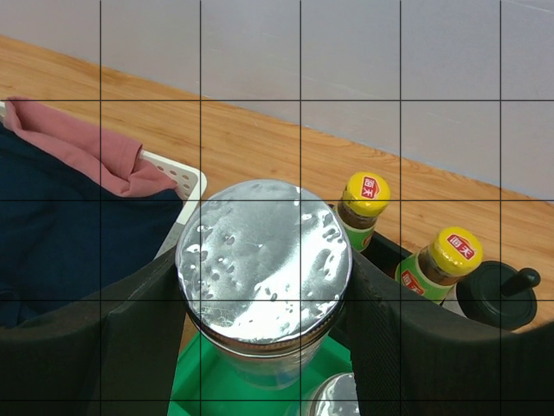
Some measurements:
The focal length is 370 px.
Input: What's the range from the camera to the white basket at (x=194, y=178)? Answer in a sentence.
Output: The white basket at (x=194, y=178) appears at a camera distance of 39.0 centimeters.
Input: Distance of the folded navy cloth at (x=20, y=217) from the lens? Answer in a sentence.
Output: The z-distance from the camera to the folded navy cloth at (x=20, y=217) is 36.3 centimeters.
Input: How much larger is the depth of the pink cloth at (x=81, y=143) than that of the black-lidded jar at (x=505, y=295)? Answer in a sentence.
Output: The depth gap between the black-lidded jar at (x=505, y=295) and the farther pink cloth at (x=81, y=143) is 6.8 centimeters.
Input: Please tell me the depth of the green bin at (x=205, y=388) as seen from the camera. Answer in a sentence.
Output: The green bin at (x=205, y=388) is at a depth of 35.4 centimeters.
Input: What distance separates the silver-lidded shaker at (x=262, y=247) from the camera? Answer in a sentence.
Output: Looking through the camera, the silver-lidded shaker at (x=262, y=247) is about 11.8 centimeters away.
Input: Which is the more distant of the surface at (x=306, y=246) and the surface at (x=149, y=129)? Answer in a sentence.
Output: Of the two, the surface at (x=306, y=246) and the surface at (x=149, y=129), the farther is the surface at (x=149, y=129).
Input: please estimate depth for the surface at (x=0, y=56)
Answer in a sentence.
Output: The range from the camera to the surface at (x=0, y=56) is 56.1 centimeters.
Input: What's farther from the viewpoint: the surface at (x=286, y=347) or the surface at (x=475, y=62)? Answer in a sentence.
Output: Of the pair the surface at (x=286, y=347) and the surface at (x=475, y=62), the one farther out is the surface at (x=475, y=62).
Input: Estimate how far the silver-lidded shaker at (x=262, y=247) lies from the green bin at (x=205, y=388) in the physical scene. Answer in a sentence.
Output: Between the green bin at (x=205, y=388) and the silver-lidded shaker at (x=262, y=247), the distance is 29.2 centimeters.
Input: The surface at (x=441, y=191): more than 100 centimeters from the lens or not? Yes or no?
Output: No
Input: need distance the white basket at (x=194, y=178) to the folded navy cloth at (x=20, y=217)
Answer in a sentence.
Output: A straight line from the white basket at (x=194, y=178) to the folded navy cloth at (x=20, y=217) would be 17.2 centimeters long.
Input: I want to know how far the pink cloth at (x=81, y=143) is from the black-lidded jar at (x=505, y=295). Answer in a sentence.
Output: The segment joining the pink cloth at (x=81, y=143) and the black-lidded jar at (x=505, y=295) has a length of 43.4 centimeters.
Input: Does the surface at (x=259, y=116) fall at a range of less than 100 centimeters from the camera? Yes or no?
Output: Yes
